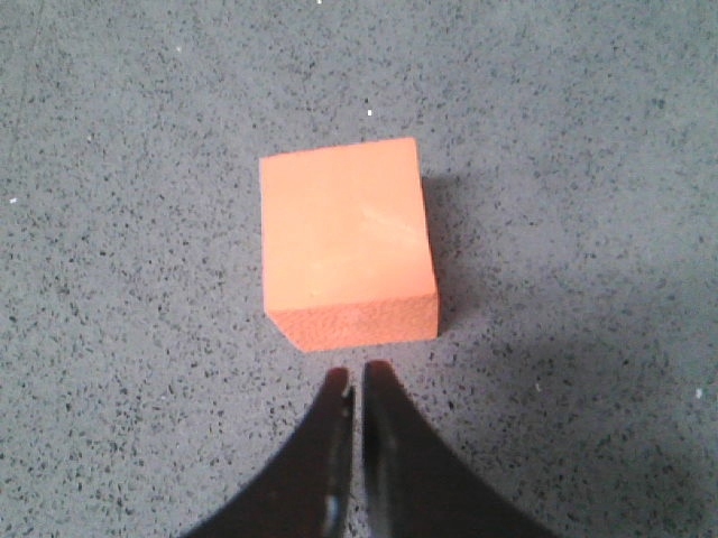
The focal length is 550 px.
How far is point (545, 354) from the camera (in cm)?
22.8
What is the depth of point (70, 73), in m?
0.322
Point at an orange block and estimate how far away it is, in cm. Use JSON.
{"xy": [350, 280], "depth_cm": 18.6}
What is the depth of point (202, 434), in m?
0.230
